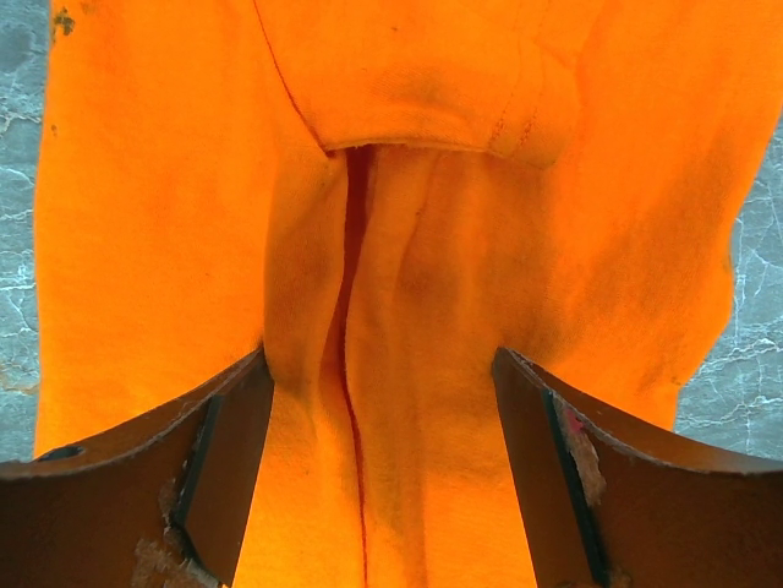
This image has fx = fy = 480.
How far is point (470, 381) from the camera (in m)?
0.148
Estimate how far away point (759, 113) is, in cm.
13.2
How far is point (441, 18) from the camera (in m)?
0.112
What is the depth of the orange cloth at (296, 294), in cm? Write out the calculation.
True span ≈ 20.4 cm
Edge pixels: (39, 294), (731, 294)
Span in the image = 731 − 39 = 692 px
Distance from the camera = focal length × true span / span in the image = 480 × 20.4 / 692 = 14.2 cm
